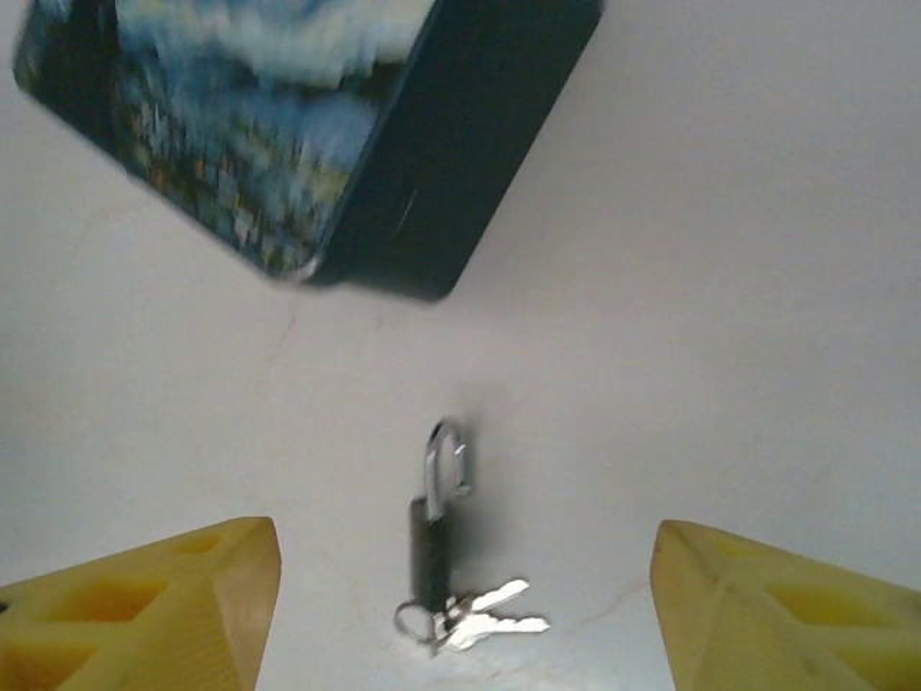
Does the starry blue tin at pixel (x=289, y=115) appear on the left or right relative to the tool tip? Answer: Left
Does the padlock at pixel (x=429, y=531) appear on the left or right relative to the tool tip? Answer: Left
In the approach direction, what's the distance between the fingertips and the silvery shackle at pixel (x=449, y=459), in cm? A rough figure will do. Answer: 9 cm
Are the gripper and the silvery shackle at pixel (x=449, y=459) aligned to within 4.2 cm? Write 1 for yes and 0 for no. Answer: 0
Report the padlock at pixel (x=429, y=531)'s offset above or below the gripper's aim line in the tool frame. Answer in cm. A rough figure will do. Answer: Down by 7 cm
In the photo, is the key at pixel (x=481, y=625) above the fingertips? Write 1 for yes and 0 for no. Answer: 0
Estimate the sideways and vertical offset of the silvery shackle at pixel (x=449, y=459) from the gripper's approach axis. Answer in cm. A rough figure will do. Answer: Left by 1 cm and down by 6 cm
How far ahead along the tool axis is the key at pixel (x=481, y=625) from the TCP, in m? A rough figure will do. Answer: 0.06 m
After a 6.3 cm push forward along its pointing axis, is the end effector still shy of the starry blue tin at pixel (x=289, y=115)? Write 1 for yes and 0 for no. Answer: 1
